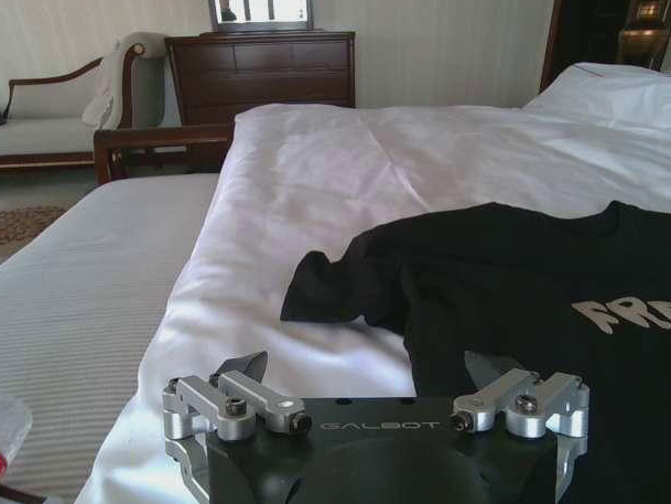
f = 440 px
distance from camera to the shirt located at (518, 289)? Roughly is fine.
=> around 39 cm
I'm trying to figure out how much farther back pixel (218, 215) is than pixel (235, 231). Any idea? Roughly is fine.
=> around 9 cm
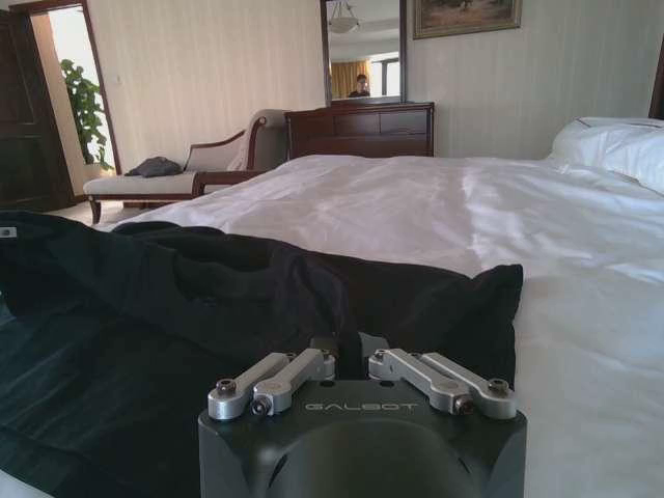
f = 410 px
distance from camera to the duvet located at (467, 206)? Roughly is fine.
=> around 73 cm
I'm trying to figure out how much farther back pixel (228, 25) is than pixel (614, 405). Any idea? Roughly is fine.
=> around 334 cm
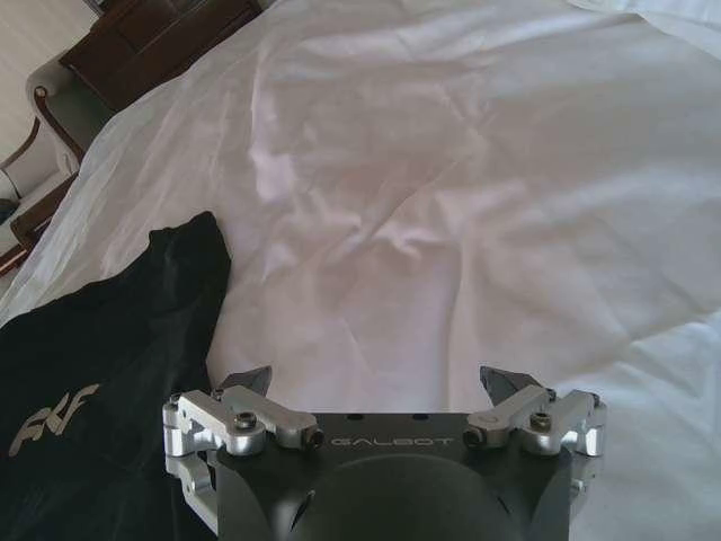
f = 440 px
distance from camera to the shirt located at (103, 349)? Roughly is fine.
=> around 49 cm
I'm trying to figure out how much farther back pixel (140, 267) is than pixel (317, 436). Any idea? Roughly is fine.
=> around 43 cm
